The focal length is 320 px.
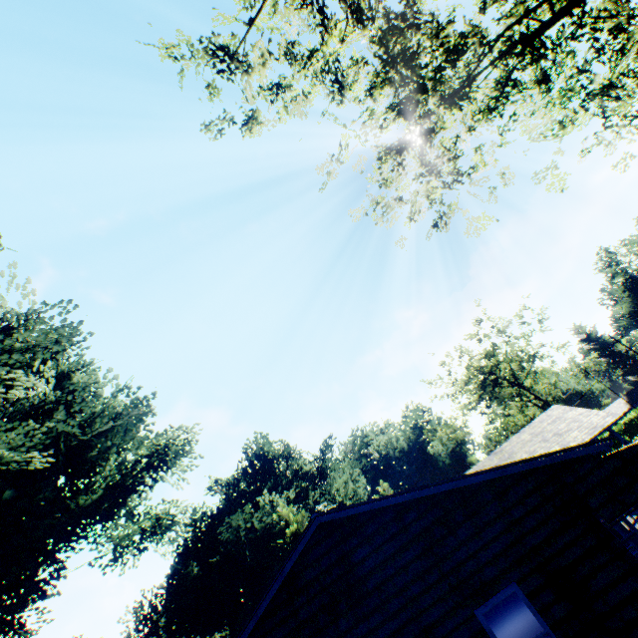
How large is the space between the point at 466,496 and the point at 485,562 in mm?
1230

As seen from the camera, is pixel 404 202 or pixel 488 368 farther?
pixel 488 368

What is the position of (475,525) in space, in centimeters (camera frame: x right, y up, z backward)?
(349, -463, -714)

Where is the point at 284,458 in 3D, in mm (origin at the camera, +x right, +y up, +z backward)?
(-5236, -21170, -48562)

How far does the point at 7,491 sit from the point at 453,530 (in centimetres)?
2664

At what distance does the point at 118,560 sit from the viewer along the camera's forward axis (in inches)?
1055

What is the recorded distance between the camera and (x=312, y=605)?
7.73 meters

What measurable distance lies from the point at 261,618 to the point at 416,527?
15.1 ft

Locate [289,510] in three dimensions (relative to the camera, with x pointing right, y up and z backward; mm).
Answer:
(-3212, -20961, -34844)

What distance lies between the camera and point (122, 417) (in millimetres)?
26969

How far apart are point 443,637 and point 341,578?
2340mm

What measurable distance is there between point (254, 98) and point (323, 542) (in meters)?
15.7

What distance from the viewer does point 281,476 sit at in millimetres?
50375

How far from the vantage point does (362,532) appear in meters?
7.99

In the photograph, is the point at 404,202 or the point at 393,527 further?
the point at 404,202

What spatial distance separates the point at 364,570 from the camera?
7.61 metres

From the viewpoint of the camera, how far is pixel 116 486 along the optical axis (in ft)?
88.3

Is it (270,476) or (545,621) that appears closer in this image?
(545,621)

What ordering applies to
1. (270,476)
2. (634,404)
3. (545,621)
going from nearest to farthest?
(545,621) → (270,476) → (634,404)

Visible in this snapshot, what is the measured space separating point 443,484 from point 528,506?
1.77 metres

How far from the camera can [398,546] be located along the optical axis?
7.55 meters

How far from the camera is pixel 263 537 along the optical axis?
1420 inches

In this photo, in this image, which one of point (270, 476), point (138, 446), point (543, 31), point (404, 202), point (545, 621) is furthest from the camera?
point (270, 476)
